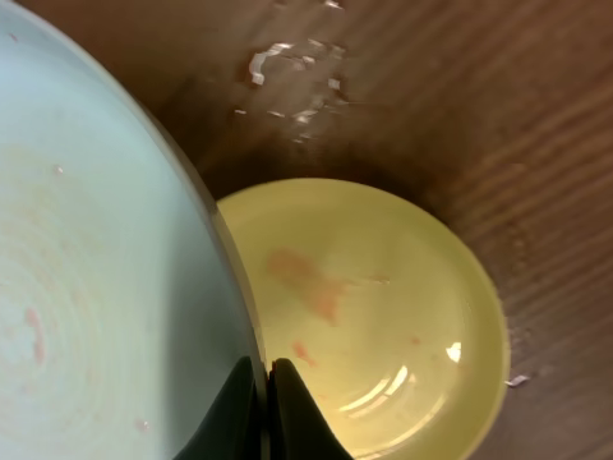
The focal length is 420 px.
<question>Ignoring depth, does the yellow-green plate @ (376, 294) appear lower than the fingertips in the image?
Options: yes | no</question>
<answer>no</answer>
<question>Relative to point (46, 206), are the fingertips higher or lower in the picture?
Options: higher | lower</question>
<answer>lower</answer>
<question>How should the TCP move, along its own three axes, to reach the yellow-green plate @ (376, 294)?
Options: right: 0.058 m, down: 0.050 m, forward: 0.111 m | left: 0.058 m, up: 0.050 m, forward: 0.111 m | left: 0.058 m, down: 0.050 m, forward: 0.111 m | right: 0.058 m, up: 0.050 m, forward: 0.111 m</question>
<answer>right: 0.058 m, down: 0.050 m, forward: 0.111 m</answer>
